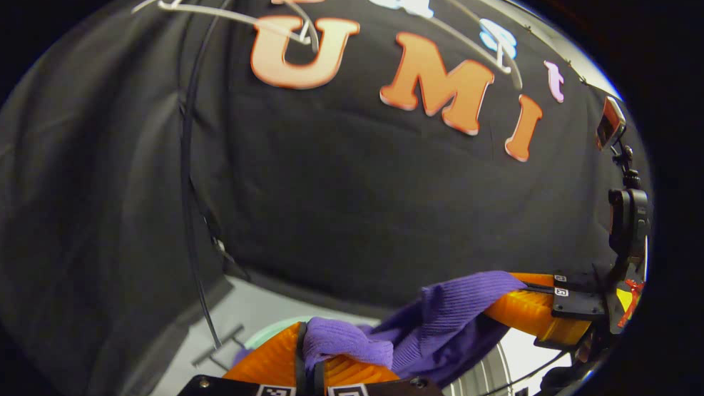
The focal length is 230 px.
measured depth of the spot at (440,100):
61.9 cm.
spatial distance the spot at (440,100) to the spot at (364,181):
39.9 cm.
d(the spot at (496,178), the spot at (261,230)):
95.3 cm.
the spot at (364,181) camera distance:
75.1 cm.
estimated depth of the spot at (125,230):
39.5 cm.
camera-to-spot at (496,178) distance:
73.9 cm.
the spot at (261,230) camera depth:
84.7 cm.
the spot at (411,79) depth (from camera):
58.9 cm.
